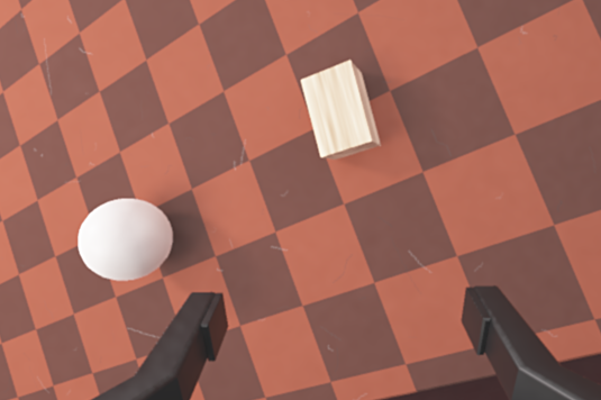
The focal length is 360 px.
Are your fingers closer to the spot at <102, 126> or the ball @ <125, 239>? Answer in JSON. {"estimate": "ball @ <125, 239>"}
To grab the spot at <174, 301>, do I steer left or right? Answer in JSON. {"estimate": "left"}
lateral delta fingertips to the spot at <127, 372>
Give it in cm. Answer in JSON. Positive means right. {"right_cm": -17.4}
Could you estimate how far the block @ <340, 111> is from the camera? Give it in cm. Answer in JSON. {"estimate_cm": 20.3}
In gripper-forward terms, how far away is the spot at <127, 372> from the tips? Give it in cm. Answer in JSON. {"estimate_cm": 13.2}
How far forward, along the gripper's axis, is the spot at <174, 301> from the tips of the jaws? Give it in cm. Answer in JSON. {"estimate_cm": 13.9}
